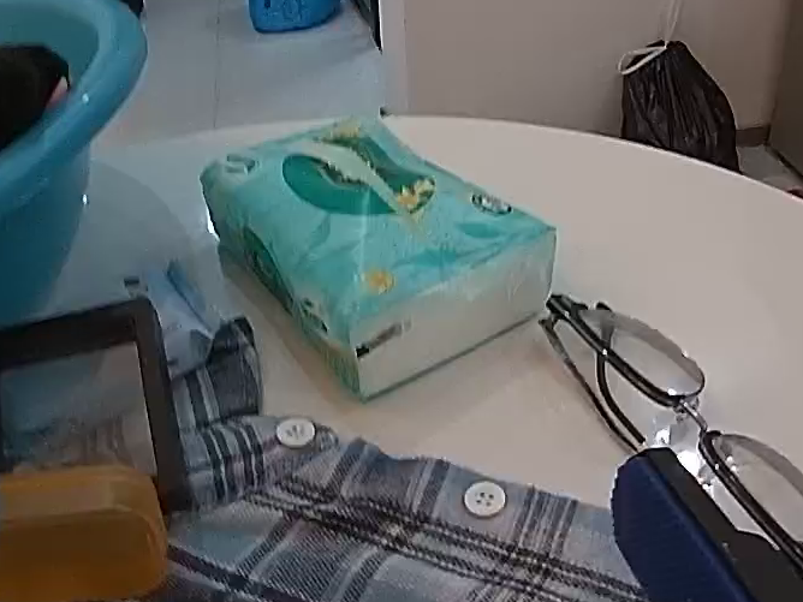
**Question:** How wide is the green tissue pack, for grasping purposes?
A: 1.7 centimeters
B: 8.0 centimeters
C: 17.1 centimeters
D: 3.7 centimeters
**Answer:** B

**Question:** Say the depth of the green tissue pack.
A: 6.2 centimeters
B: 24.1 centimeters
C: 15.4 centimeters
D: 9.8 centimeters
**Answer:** B

